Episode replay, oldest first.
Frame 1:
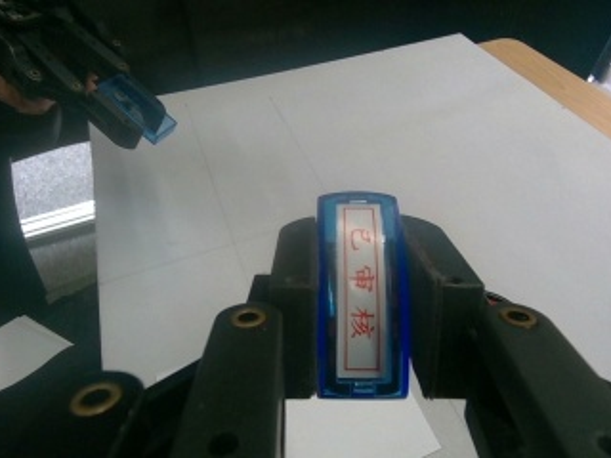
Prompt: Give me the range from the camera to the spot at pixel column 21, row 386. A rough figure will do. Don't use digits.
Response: thirty-one centimetres

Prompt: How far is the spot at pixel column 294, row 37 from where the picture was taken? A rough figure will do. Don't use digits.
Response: one hundred fifteen centimetres

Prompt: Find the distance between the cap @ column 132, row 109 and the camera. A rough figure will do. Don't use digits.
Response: twenty-eight centimetres

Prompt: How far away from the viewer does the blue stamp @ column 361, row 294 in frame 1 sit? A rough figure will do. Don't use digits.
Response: eight centimetres

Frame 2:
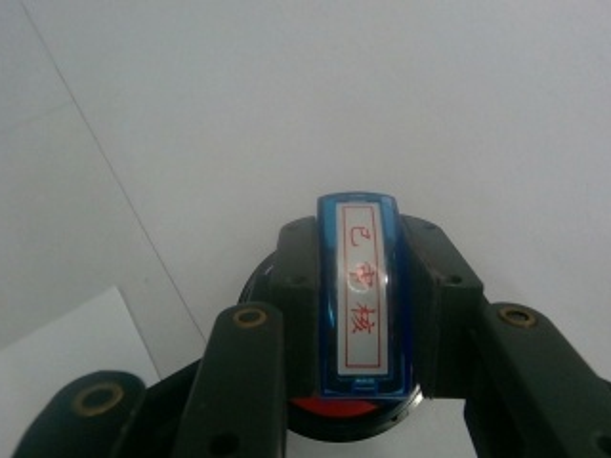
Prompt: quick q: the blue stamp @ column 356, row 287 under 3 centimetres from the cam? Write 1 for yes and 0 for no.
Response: 0

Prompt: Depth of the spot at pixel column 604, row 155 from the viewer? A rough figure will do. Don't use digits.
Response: eighteen centimetres

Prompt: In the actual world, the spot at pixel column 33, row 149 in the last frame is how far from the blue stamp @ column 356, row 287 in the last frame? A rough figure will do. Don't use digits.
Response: sixteen centimetres

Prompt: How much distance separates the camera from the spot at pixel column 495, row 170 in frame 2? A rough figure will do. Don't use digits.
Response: eighteen centimetres

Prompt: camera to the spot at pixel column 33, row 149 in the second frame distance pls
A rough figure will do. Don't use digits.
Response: eighteen centimetres

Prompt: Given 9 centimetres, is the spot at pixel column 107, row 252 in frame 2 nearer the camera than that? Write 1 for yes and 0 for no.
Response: 0

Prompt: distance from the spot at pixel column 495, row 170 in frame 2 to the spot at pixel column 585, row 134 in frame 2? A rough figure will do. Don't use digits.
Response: five centimetres

